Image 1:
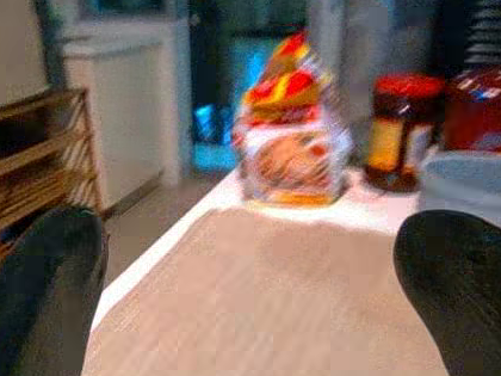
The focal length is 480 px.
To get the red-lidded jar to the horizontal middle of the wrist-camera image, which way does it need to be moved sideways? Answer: Left.
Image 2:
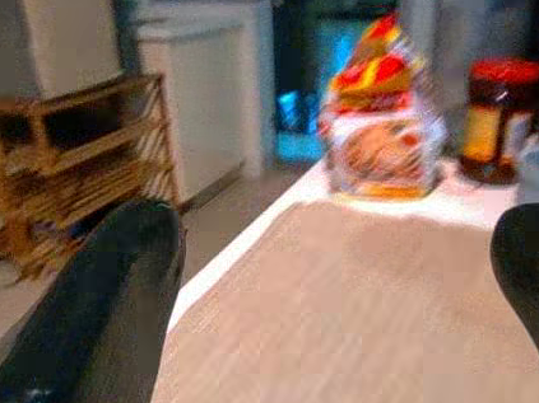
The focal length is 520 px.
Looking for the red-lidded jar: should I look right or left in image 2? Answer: Right.
